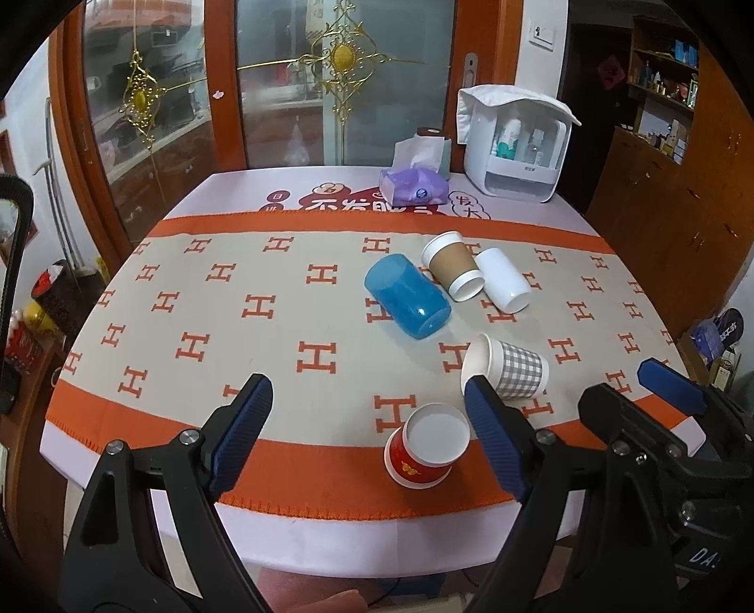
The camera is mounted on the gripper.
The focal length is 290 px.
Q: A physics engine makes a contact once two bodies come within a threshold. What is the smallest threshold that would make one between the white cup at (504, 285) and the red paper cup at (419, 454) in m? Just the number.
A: 0.20
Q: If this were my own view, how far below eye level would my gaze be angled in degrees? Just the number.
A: 47
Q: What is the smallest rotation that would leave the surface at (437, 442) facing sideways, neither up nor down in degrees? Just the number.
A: 88
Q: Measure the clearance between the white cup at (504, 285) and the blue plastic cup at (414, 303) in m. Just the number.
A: 0.08
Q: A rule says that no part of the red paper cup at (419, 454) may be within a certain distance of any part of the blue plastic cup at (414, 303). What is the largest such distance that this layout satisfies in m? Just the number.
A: 0.12
